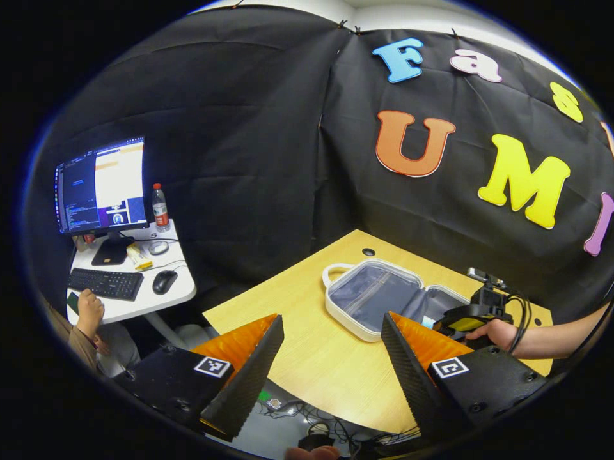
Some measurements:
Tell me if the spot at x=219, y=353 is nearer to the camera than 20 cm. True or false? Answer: true
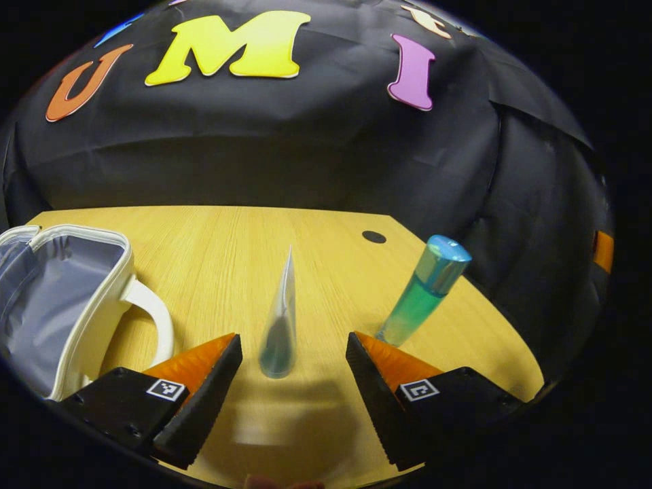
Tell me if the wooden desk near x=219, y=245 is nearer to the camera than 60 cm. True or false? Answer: true
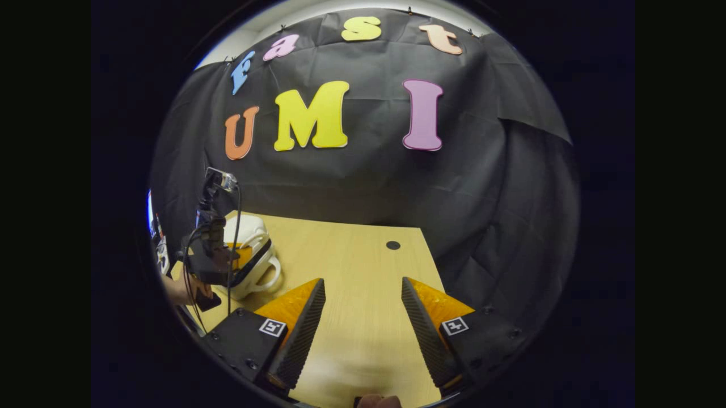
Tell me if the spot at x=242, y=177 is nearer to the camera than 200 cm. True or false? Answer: true
